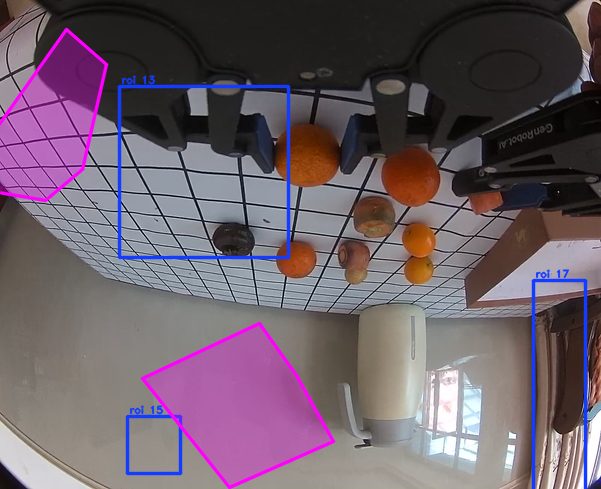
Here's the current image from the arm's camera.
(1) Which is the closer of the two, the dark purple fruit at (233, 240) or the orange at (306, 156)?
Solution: The orange
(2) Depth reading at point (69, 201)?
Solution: 25.3cm
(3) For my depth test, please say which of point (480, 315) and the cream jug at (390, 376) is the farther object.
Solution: Point (480, 315)
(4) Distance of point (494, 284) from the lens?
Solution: 27.1cm
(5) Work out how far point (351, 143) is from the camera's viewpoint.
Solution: 11.0cm
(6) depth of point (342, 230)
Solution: 27.8cm
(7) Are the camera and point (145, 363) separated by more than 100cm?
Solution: No
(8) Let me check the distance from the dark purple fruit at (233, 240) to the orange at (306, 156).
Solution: 16.0cm
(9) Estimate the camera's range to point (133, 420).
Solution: 42.5cm
